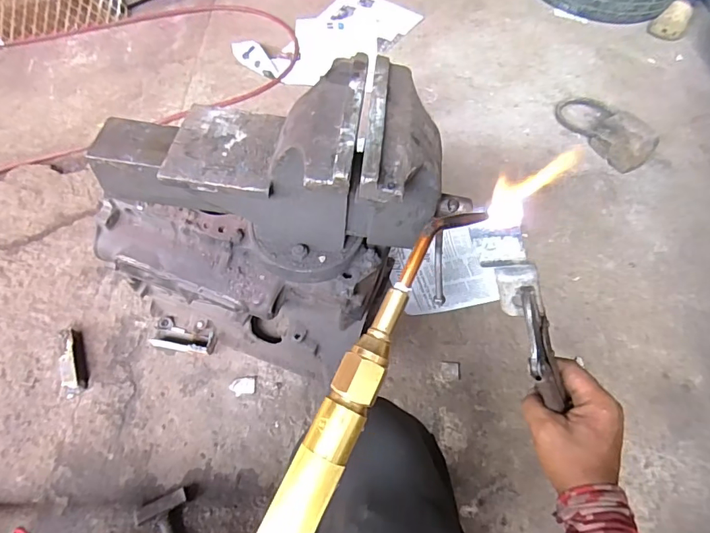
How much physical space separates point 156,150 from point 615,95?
150.5cm

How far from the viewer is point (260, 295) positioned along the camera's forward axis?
68.1cm

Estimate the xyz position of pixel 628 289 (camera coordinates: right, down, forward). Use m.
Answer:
(0.646, 0.054, 1.068)

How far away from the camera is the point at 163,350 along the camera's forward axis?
91.5 cm

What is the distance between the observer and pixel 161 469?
799 mm

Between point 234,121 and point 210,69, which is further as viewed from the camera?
point 210,69

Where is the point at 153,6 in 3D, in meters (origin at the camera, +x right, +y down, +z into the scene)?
(-0.735, -0.946, 1.647)

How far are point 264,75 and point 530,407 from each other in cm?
128.5

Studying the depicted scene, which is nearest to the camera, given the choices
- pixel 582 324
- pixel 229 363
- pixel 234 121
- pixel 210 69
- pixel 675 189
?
pixel 234 121

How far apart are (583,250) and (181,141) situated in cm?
97.8

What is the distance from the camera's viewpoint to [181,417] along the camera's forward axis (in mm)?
849

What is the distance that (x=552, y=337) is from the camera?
0.987m

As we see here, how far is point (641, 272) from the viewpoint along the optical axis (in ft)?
3.595

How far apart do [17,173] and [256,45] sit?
2.478 feet

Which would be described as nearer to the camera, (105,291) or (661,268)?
(105,291)

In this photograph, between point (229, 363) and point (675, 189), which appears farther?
point (675, 189)

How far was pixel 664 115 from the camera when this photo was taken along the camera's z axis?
146.8 cm

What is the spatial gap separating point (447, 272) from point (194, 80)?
3.245 ft

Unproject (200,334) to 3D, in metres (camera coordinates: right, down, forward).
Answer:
(-0.310, 0.135, 0.904)

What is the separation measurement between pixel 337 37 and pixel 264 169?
122.1 centimetres

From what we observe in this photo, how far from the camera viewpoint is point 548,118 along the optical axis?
1390 mm

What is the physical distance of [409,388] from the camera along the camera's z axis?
35.26 inches

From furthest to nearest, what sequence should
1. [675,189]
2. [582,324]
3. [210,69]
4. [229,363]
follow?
[210,69] → [675,189] → [582,324] → [229,363]
